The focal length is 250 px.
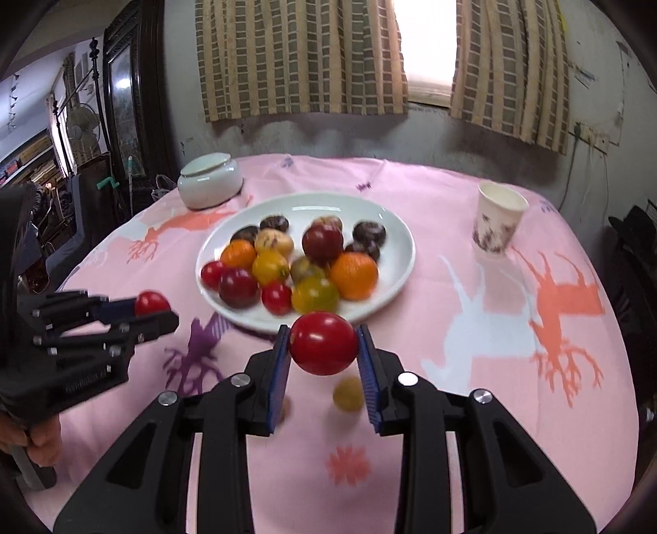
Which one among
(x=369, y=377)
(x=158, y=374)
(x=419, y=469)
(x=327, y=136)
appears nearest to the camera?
(x=419, y=469)

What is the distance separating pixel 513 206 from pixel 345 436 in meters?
0.328

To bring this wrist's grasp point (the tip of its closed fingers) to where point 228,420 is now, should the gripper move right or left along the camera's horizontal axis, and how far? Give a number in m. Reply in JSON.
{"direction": "left", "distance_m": 0.027}

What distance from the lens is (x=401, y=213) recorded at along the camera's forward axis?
1.214 ft

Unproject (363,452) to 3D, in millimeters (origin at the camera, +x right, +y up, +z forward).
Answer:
(27, -133, 145)

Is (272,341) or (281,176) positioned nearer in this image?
(272,341)

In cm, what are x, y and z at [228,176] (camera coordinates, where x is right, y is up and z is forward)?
(-18.6, 17.7, 43.9)

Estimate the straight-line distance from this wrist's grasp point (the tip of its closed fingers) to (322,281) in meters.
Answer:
0.094

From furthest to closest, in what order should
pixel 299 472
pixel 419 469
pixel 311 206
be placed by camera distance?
pixel 311 206 → pixel 299 472 → pixel 419 469

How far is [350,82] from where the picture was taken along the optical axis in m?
0.705

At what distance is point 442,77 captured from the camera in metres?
0.662

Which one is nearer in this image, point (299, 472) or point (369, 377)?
point (369, 377)

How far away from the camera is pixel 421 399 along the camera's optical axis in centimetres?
6.4

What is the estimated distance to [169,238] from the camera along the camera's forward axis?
373 mm

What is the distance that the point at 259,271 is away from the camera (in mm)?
249

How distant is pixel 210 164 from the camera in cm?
41.6

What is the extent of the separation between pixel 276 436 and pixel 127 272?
0.339m

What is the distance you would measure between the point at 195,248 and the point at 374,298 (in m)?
0.271

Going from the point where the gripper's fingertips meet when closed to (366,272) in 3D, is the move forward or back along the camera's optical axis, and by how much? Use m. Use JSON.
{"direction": "forward", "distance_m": 0.100}

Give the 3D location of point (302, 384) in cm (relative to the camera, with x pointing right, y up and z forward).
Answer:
(-1.8, -9.6, 19.2)

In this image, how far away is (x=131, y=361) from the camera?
0.203 metres

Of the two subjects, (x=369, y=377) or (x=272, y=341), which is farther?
(x=272, y=341)

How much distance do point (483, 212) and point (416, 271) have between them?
116 mm

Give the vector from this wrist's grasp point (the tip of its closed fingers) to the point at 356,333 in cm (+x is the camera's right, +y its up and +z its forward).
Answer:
(1.3, 0.6, -1.5)

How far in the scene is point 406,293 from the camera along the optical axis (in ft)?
0.852

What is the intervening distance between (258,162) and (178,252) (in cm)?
35.3

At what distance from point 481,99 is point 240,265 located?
0.868m
